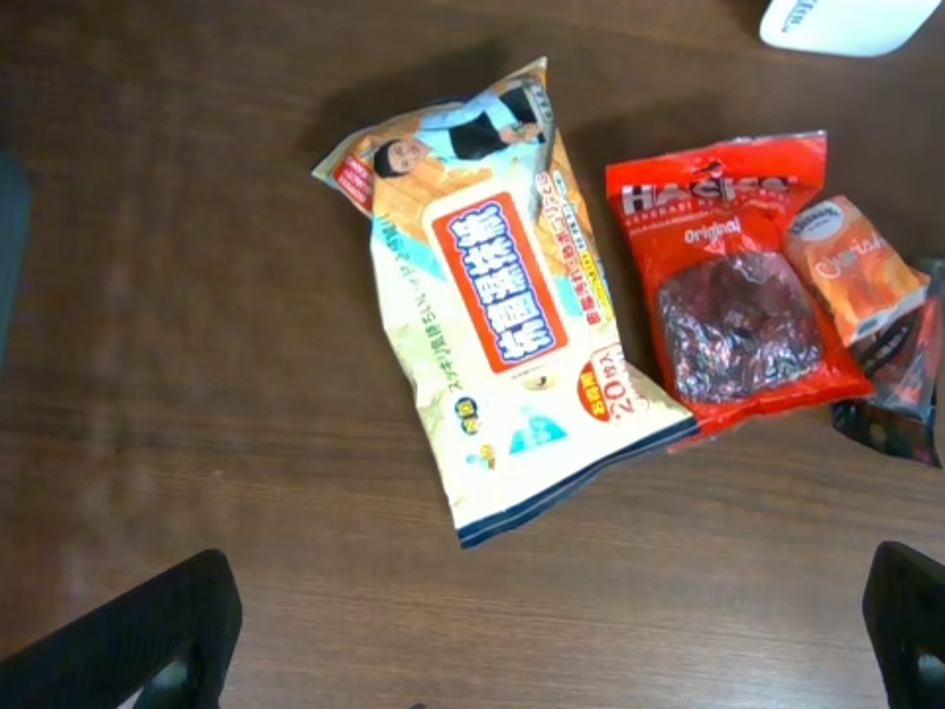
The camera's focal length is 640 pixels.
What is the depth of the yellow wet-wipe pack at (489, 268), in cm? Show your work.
Physical span ≈ 20.4 cm
Opposite edges: (423, 109), (579, 486)
Span in the image = √((579 - 423)² + (486 - 109)²) = 408 px
Distance from the camera = focal length × physical span / span in the image = 640 × 20.4 / 408 = 32.0 cm
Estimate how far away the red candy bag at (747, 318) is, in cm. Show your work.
Physical span ≈ 14.2 cm
Opposite edges: (713, 146), (767, 413)
Span in the image = √((767 - 713)² + (413 - 146)²) = 272 px
Distance from the camera = focal length × physical span / span in the image = 640 × 14.2 / 272 = 33.4 cm
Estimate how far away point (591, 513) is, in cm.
35.4
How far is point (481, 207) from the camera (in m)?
0.317
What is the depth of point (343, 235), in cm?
35.2
